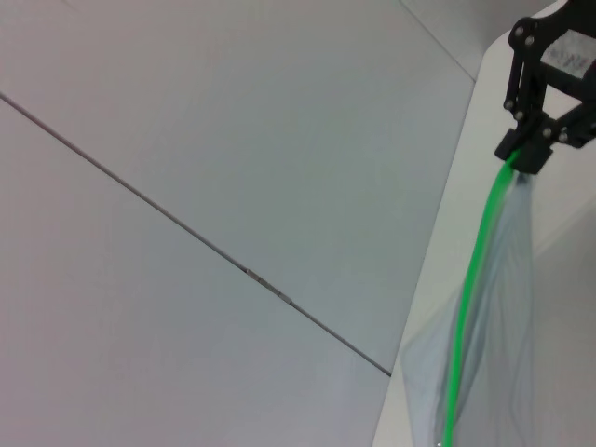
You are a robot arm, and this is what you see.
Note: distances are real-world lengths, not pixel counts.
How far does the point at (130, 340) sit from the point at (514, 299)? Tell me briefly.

Around 276 mm, point to point.

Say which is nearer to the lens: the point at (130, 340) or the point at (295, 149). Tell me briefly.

Closer: the point at (130, 340)

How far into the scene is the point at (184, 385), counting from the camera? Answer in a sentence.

It's 391 mm away.

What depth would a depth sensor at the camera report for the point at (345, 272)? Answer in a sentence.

It's about 497 mm away.

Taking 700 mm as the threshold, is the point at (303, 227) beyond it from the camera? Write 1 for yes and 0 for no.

0

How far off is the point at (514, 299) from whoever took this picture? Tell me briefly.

Roughly 424 mm.

